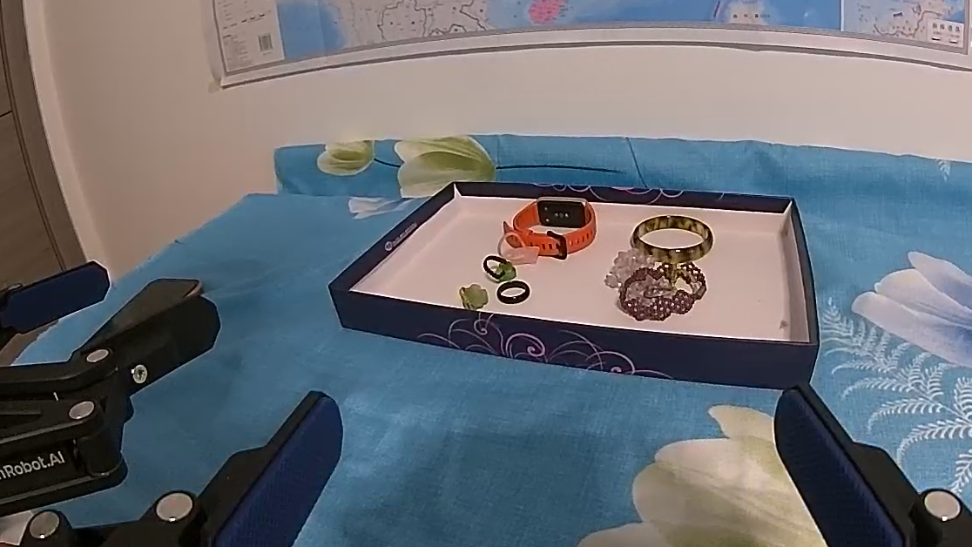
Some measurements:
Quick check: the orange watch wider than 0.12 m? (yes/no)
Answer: no
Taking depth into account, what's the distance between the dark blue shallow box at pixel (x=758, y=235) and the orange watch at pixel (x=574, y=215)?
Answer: about 0.150 m
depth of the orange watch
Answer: about 0.435 m
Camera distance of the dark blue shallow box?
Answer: about 0.403 m
